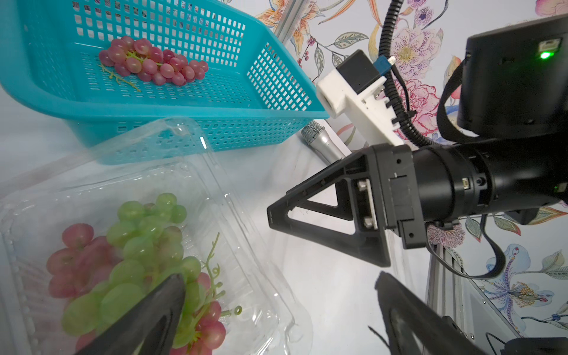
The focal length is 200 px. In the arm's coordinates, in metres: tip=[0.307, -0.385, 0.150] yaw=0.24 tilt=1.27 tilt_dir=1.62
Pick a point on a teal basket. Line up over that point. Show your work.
Teal basket: pixel (253, 101)
Going straight down, the gripper lands at: (203, 325)
Error right in the image ≈ 0.006 m
Error up in the image ≈ 0.360 m
Image right, in the arm's axes = (cos(yaw), sin(yaw)) = (cos(0.24), sin(0.24)) = (0.971, 0.238)
Image up, in the arm's axes = (-sin(yaw), cos(yaw)) = (-0.238, 0.971)
Move = error right × image right + error up × image up = 0.006 × (0.971, 0.238) + 0.360 × (-0.238, 0.971) = (-0.080, 0.351) m
New position = tip + move = (0.307, -0.385) + (-0.080, 0.351) = (0.227, -0.034) m
Length of the move = √((-0.080)² + 0.351²) = 0.360 m
Lined up before the move (within 0.02 m)? 0.360 ≥ 0.02, so no
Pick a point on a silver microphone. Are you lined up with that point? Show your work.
Silver microphone: pixel (314, 133)
Going straight down, the gripper lands at: (203, 325)
Error right in the image ≈ 0.137 m
Error up in the image ≈ 0.312 m
Image right, in the arm's axes = (cos(yaw), sin(yaw)) = (cos(0.24), sin(0.24)) = (0.971, 0.238)
Image up, in the arm's axes = (-sin(yaw), cos(yaw)) = (-0.238, 0.971)
Move = error right × image right + error up × image up = 0.137 × (0.971, 0.238) + 0.312 × (-0.238, 0.971) = (0.059, 0.336) m
New position = tip + move = (0.307, -0.385) + (0.059, 0.336) = (0.366, -0.049) m
Length of the move = √(0.059² + 0.336²) = 0.341 m
Lined up (within 0.02 m)? 0.341 ≥ 0.02, so no
